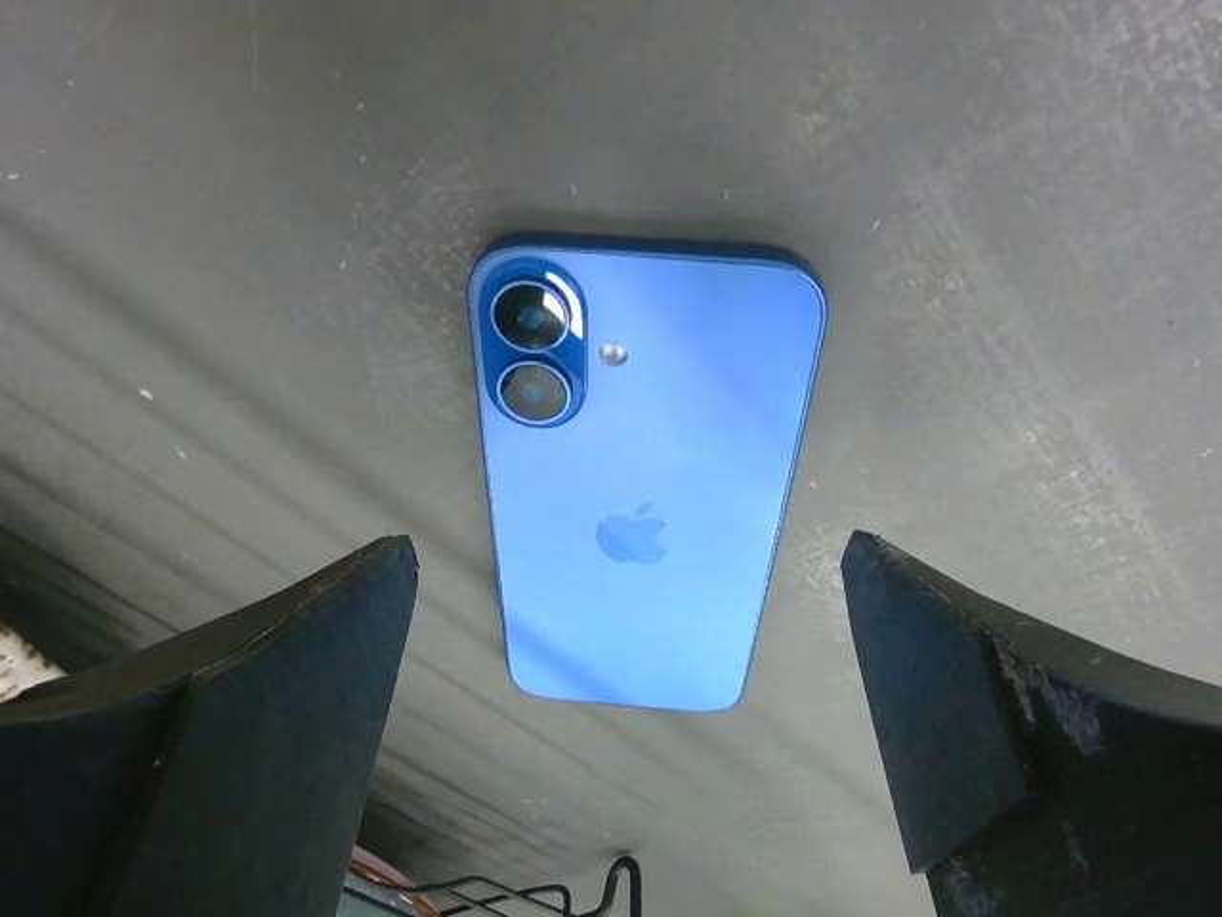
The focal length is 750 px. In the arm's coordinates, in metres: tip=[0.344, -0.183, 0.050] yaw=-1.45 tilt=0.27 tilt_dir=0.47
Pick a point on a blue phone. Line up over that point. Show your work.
Blue phone: pixel (646, 367)
Spot straight below the gripper: (638, 473)
Gap right in the image ≈ 0.002 m
Gap up in the image ≈ 0.028 m
Image right, in the arm's axes = (cos(yaw), sin(yaw)) = (cos(-1.45), sin(-1.45)) = (0.121, -0.993)
Image up, in the arm's axes = (-sin(yaw), cos(yaw)) = (0.993, 0.121)
Move = gap right × image right + gap up × image up = 0.002 × (0.121, -0.993) + 0.028 × (0.993, 0.121) = (0.028, 0.001) m
Target = tip + move = (0.344, -0.183) + (0.028, 0.001) = (0.372, -0.182) m
Length of the move = √(0.028² + 0.001²) = 0.028 m
Lined up before the move (within 0.02 m)? 0.028 ≥ 0.02, so no
